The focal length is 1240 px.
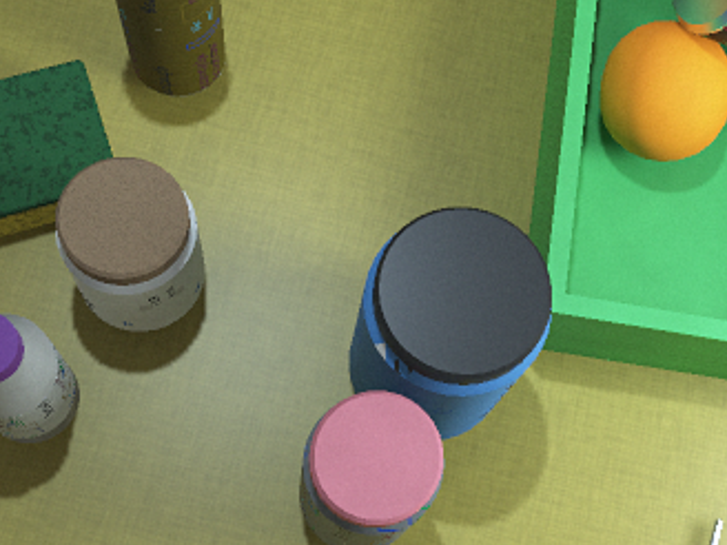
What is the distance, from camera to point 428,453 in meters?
0.54

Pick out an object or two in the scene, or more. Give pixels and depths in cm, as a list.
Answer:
- jar [369, 470]: 53.3 cm
- bottle [9, 375]: 55.9 cm

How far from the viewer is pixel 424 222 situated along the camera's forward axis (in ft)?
1.79

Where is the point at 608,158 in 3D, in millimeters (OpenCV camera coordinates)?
(144, -67, 720)

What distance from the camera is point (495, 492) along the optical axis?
2.173 ft

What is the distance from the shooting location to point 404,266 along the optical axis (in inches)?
21.24

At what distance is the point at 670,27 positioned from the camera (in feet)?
2.19

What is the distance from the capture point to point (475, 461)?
0.67 meters

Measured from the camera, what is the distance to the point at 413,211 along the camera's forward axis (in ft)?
2.31

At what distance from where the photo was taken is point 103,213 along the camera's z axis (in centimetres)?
59.2
